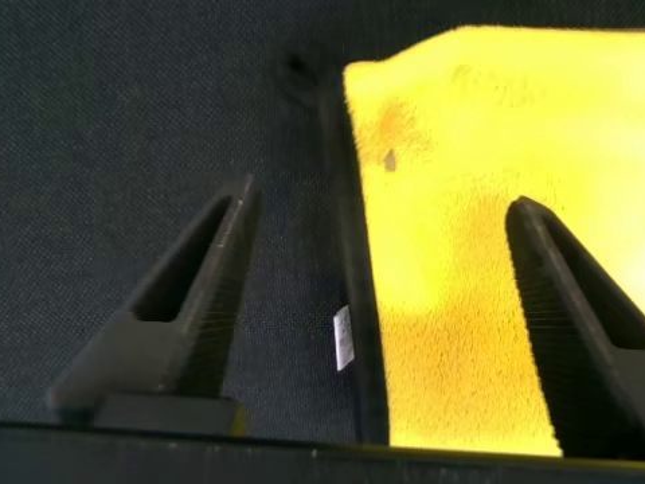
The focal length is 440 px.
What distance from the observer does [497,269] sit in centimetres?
15.5

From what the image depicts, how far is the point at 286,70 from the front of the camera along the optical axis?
0.172m

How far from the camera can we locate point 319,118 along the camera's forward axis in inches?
6.74

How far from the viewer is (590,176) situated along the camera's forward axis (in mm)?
157

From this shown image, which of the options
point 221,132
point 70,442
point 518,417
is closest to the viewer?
point 70,442

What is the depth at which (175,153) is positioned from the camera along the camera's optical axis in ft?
0.580

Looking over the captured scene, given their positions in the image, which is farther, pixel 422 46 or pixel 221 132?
pixel 221 132

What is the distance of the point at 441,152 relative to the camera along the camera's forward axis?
0.509 feet

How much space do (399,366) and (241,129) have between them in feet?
0.360

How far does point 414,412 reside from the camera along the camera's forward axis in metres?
0.154

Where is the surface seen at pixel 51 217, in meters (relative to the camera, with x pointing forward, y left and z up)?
(0.182, 0.110, 0.010)

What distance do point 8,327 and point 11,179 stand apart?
6.1 centimetres

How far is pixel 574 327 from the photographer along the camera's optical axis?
8.7cm

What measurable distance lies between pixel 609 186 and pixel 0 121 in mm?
241

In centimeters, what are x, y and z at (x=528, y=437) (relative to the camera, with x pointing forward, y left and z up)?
(15.3, -7.5, -7.1)

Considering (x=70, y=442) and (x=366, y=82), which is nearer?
(x=70, y=442)

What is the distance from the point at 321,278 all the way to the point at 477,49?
10.4 centimetres

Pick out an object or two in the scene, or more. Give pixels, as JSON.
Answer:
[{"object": "white tag", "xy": [341, 335]}]
